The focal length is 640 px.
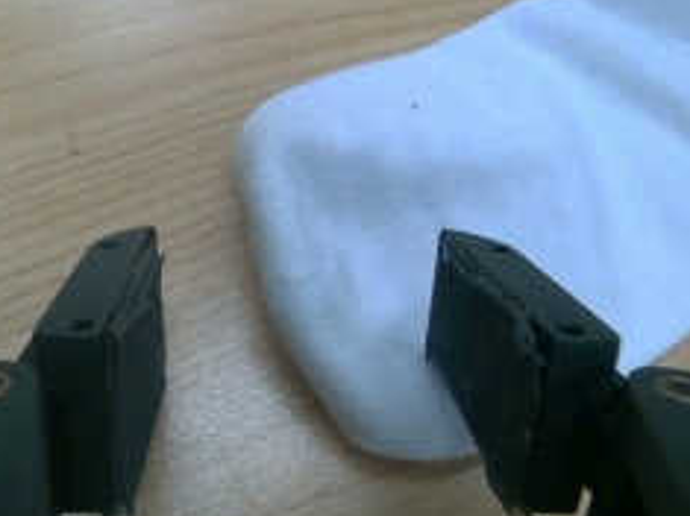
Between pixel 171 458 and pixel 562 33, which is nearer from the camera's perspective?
pixel 171 458

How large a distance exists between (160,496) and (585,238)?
97mm

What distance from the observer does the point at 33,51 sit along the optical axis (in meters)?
0.133

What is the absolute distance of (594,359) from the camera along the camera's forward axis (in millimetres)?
74

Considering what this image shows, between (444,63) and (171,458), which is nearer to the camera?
(171,458)

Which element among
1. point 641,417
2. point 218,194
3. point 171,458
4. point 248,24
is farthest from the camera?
point 248,24

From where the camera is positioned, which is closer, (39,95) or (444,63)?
(39,95)

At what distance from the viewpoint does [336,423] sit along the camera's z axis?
0.355 feet

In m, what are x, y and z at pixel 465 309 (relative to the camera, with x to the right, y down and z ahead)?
(0.017, 0.007, 0.093)

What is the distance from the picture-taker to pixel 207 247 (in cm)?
11.9

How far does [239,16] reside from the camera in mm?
149

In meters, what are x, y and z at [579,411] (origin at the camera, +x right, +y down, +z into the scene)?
(0.026, 0.018, 0.076)

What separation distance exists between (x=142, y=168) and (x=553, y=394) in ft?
0.286

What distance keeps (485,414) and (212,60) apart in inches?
3.82

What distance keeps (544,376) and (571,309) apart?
10mm

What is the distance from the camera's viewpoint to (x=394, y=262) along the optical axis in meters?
0.114

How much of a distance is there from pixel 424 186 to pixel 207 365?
0.053 metres

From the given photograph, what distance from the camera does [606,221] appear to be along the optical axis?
140 millimetres

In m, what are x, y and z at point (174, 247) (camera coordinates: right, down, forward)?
(-0.032, -0.002, 0.117)

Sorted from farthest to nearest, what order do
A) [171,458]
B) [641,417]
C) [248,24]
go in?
[248,24] > [171,458] > [641,417]

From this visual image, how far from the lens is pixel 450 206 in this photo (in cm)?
12.8

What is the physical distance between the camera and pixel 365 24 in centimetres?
15.5
